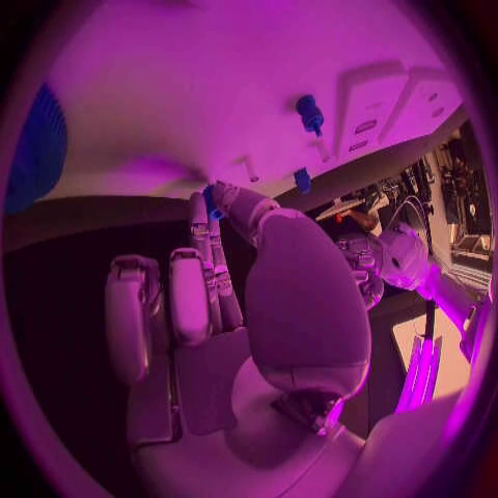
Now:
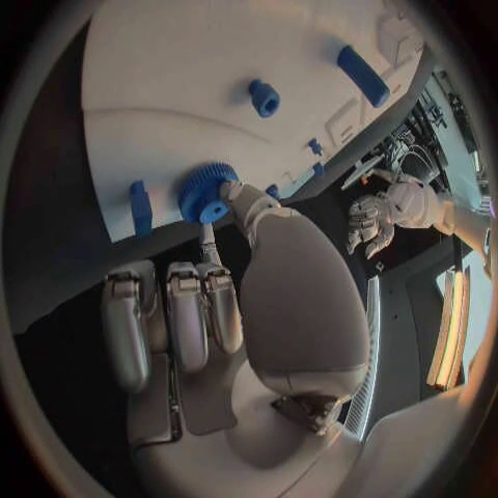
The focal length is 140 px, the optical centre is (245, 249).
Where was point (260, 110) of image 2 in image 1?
moved
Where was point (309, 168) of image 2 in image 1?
[288, 173]
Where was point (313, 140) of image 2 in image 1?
[310, 101]
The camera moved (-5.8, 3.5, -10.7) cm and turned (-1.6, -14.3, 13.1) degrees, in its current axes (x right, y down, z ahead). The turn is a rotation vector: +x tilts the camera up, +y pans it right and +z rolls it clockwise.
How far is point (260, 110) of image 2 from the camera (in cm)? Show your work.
Same point in image 1: it moved, so can't triangulate
Estimated depth ≈ 5.5 cm
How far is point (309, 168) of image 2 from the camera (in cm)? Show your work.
Same point in image 1: (288, 173)
Lens distortion: too large to triangulate
Estimated depth ≈ 25.9 cm
